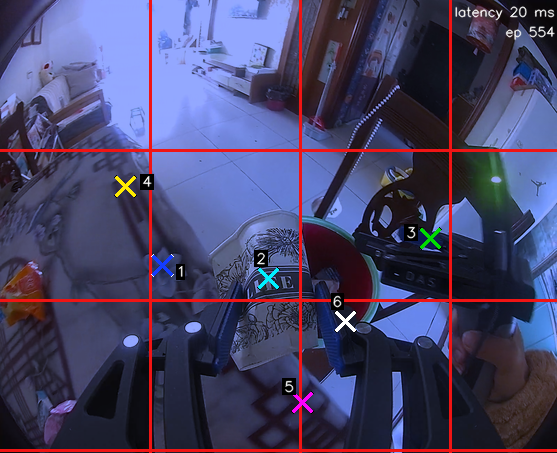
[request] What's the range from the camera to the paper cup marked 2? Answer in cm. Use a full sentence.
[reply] The distance from the camera to the paper cup marked 2 comes out to 10.6 cm.
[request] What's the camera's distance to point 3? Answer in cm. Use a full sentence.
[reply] The range from the camera to point 3 is 19.0 cm.
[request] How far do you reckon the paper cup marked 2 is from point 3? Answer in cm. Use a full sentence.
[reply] The straight-line distance between the paper cup marked 2 and point 3 is 19.0 cm.
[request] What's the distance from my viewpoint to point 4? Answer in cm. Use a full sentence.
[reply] Along the camera's viewing axis, point 4 is 28.9 cm out.
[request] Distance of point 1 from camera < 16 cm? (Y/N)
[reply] N.
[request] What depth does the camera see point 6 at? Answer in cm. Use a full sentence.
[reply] The z-distance from the camera to point 6 is 8.3 cm.
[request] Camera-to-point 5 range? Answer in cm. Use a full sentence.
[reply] Point 5 is at a depth of 17.8 cm.
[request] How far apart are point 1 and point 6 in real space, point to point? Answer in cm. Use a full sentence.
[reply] Going straight from point 1 to point 6 covers 23.2 cm.
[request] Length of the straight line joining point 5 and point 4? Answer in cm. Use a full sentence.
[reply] The distance separating point 5 and point 4 is roughly 40.4 cm.
